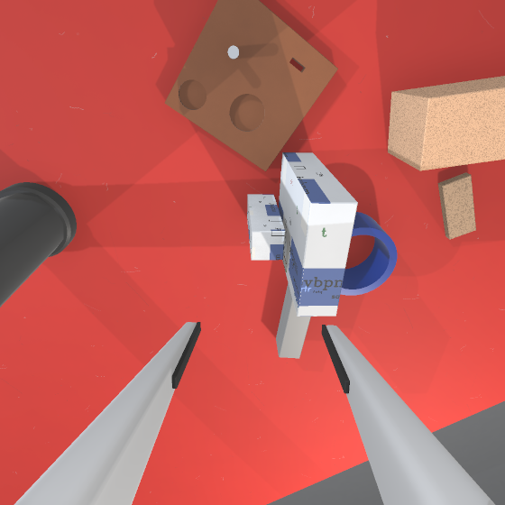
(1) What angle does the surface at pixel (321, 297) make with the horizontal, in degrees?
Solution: 0
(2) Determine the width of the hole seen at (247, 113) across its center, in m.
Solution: 0.037
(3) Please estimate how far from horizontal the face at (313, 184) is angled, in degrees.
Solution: 90
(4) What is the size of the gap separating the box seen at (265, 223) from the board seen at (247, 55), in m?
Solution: 0.030
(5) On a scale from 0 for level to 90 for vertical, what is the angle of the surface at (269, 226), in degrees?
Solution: 89
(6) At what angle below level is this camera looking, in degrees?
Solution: 61
